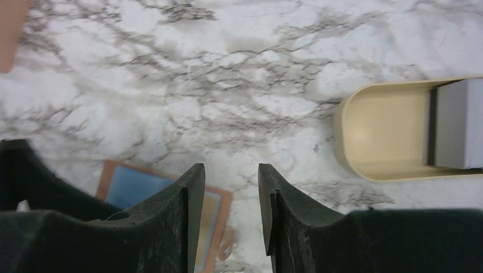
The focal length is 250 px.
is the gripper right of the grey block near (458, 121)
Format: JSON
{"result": false}
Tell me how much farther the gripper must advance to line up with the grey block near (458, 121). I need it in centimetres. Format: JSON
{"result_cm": 8.2}
